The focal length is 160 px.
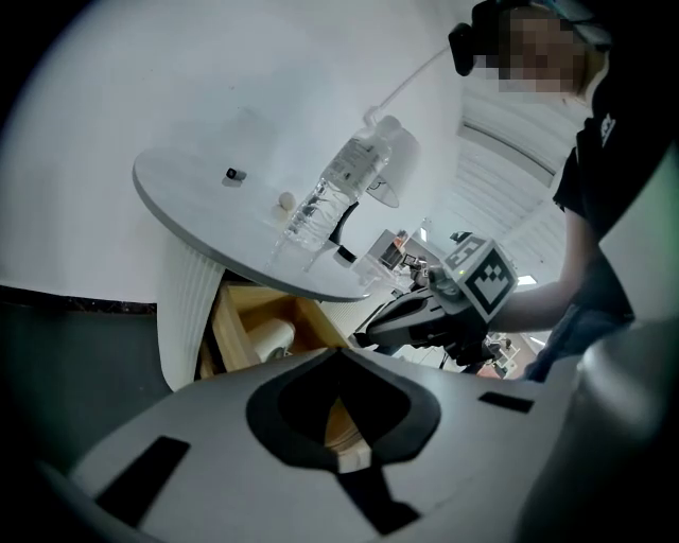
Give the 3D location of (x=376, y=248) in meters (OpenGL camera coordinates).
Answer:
(0.381, 0.229, -1.570)

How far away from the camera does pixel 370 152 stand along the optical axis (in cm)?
17.8

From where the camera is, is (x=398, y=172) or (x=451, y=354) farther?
(x=398, y=172)

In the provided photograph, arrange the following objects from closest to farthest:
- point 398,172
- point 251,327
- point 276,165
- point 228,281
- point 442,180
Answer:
1. point 228,281
2. point 251,327
3. point 398,172
4. point 276,165
5. point 442,180

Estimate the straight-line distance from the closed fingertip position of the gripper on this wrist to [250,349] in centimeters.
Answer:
15.2

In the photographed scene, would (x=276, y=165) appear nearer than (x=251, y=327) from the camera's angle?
No

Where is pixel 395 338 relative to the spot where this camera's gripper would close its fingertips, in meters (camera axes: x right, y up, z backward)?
(0.062, -0.030, -0.073)

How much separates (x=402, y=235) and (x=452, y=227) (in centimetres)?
278.3

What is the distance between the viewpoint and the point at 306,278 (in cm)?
15.6

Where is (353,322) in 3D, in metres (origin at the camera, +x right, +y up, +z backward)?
(0.105, -0.346, -1.037)

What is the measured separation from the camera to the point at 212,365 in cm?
27.8

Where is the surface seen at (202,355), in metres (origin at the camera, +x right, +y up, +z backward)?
(-0.321, -0.200, -0.283)

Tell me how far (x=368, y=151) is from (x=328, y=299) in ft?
0.63

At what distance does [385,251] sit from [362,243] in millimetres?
353

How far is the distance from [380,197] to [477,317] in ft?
1.64

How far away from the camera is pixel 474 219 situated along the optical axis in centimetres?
259.4

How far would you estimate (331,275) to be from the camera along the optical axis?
214 millimetres

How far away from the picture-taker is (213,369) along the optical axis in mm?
275

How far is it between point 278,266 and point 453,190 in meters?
3.56

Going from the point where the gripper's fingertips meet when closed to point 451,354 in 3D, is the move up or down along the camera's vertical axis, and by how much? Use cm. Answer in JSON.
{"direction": "down", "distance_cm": 5.6}

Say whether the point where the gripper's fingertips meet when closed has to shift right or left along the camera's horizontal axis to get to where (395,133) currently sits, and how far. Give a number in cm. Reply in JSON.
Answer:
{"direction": "right", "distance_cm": 7.8}

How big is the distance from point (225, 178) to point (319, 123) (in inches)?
20.05

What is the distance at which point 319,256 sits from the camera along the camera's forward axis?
0.25 metres

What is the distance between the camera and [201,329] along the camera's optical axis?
0.23 metres

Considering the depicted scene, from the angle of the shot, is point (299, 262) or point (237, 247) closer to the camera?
point (237, 247)

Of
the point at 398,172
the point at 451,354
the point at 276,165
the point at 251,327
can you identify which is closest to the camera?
the point at 451,354

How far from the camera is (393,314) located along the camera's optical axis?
21.7cm
